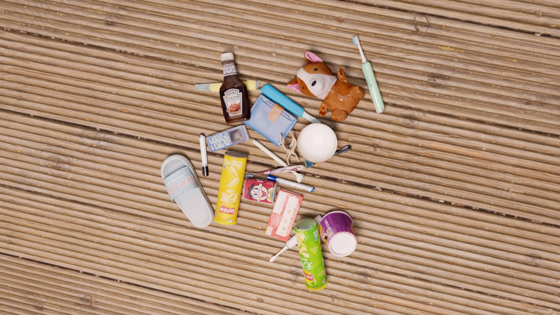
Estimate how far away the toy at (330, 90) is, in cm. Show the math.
Edges: (305, 52), (360, 99)
Physical size across the view ≈ 19.9 cm
Size in pixels = √((360 − 305)² + (99 − 52)²) = 72 px
Focal length ≈ 400 px
Depth = focal length × physical size / size in pixels = 400 × 19.9 / 72 = 110.6 cm
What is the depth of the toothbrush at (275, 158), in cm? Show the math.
Edges: (254, 139), (302, 180)
Physical size across the view ≈ 18.9 cm
Size in pixels = √((302 − 254)² + (180 − 139)²) = 63 px
Depth = focal length × physical size / size in pixels = 400 × 18.9 / 63 = 120.0 cm
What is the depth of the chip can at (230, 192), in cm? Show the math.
Edges: (236, 151), (224, 224)
Physical size across the view ≈ 22.3 cm
Size in pixels = √((236 − 224)² + (224 − 151)²) = 74 px
Depth = focal length × physical size / size in pixels = 400 × 22.3 / 74 = 120.5 cm
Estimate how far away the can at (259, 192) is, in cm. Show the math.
Edges: (243, 187), (275, 193)
Physical size across the view ≈ 9.8 cm
Size in pixels = √((275 − 243)² + (193 − 187)²) = 33 px
Depth = focal length × physical size / size in pixels = 400 × 9.8 / 33 = 118.8 cm
